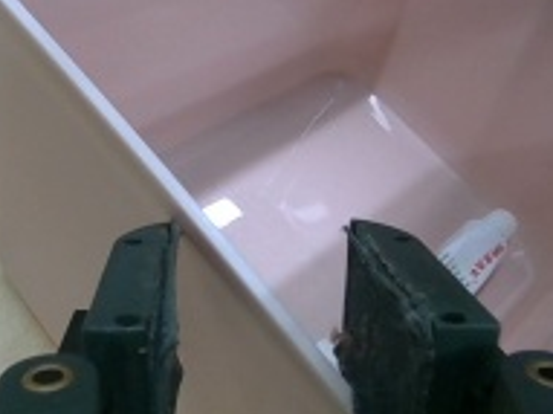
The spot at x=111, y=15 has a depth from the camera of 0.19 m.
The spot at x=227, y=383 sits 0.11 m from the camera.
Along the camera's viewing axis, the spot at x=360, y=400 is 0.09 m out.
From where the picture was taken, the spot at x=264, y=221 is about 0.26 m away.
